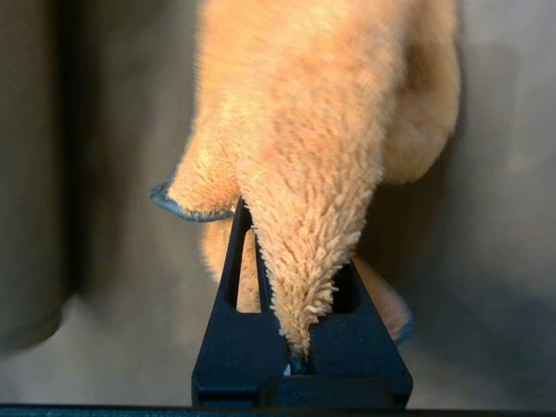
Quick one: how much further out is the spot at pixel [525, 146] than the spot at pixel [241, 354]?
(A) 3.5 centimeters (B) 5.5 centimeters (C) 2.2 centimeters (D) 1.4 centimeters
B
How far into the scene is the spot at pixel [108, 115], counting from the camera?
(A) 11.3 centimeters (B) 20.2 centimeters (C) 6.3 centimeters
B
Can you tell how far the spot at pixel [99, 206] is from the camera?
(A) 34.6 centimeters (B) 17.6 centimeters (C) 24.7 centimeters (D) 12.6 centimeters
C
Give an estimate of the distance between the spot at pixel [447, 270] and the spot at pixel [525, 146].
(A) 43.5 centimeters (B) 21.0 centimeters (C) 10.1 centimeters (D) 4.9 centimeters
D
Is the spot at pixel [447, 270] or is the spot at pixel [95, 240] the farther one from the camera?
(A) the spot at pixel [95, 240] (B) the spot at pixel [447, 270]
A
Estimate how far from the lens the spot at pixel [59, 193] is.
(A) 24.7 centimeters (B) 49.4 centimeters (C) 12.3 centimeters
A
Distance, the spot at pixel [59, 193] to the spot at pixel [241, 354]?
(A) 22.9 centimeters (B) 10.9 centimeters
A
